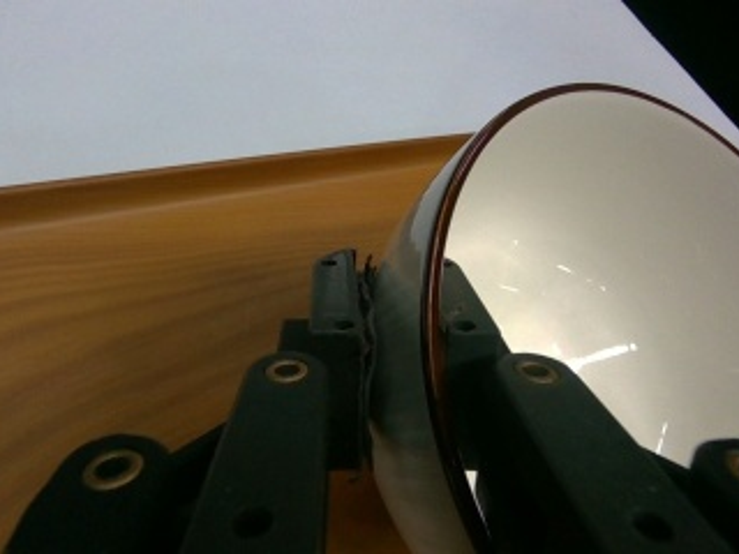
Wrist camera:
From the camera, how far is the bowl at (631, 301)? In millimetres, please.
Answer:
about 179 mm
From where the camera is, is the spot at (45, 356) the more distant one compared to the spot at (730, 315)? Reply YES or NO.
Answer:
NO
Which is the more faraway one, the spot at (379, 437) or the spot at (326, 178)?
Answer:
the spot at (326, 178)
